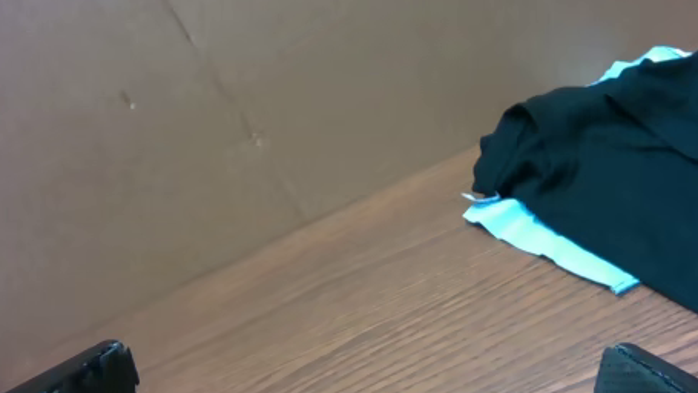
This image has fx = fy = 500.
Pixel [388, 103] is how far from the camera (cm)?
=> 59.2
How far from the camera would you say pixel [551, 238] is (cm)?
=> 39.2
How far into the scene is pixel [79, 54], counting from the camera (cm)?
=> 55.2
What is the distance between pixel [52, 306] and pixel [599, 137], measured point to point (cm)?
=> 69.9
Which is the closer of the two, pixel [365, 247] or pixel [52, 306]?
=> pixel [365, 247]
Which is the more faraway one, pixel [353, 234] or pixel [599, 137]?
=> pixel [353, 234]
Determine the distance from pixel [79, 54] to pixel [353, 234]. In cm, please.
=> 36.4
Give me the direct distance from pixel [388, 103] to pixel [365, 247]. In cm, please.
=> 17.8
